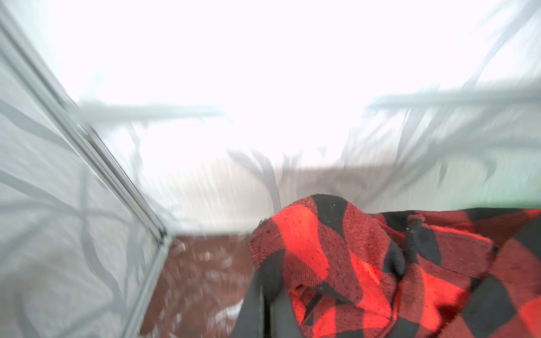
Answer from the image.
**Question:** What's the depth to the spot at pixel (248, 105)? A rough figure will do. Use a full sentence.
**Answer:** Along the camera's viewing axis, the spot at pixel (248, 105) is 35 cm out.

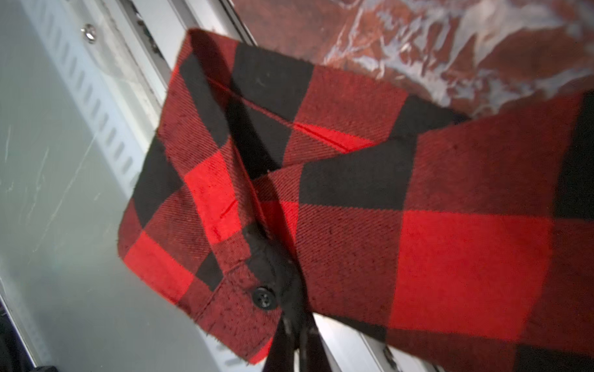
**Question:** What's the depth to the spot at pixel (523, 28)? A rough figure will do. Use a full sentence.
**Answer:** Along the camera's viewing axis, the spot at pixel (523, 28) is 7 cm out.

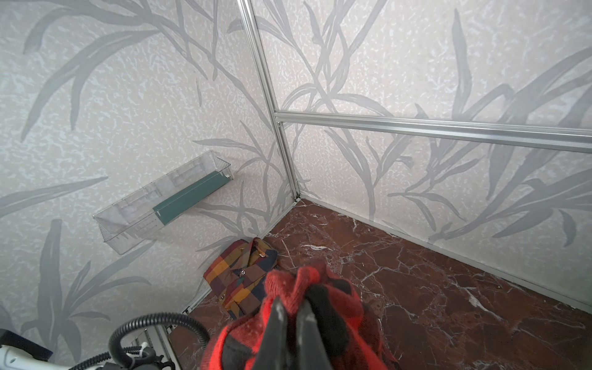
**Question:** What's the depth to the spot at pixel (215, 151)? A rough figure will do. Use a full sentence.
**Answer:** Along the camera's viewing axis, the spot at pixel (215, 151) is 74 cm out.

